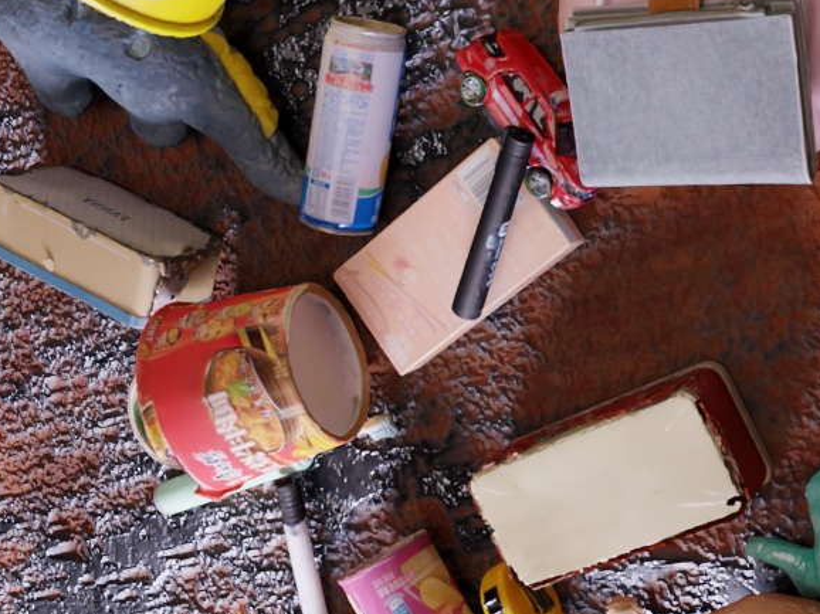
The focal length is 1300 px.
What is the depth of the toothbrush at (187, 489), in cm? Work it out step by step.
Edges: (154, 502), (395, 425)
Physical span across the view ~ 18.3 cm
Span in pixels = sqrt((395 - 154)**2 + (502 - 425)**2) = 253 px
Depth = focal length * physical span / span in pixels = 1300 * 18.3 / 253 = 94.0 cm
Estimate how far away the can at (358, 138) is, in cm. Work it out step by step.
Edges: (368, 18), (336, 233)
Physical span across the view ~ 14.1 cm
Span in pixels = sqrt((368 - 336)**2 + (233 - 18)**2) = 217 px
Depth = focal length * physical span / span in pixels = 1300 * 14.1 / 217 = 84.5 cm
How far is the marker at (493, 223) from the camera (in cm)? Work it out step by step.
Edges: (523, 128), (464, 318)
Physical span across the view ~ 12.0 cm
Span in pixels = sqrt((523 - 464)**2 + (318 - 128)**2) = 199 px
Depth = focal length * physical span / span in pixels = 1300 * 12.0 / 199 = 78.4 cm
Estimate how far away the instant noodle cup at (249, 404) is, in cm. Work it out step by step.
Edges: (130, 391), (369, 391)
Physical span across the view ~ 16.1 cm
Span in pixels = 369 - 130 = 239 px
Depth = focal length * physical span / span in pixels = 1300 * 16.1 / 239 = 87.6 cm
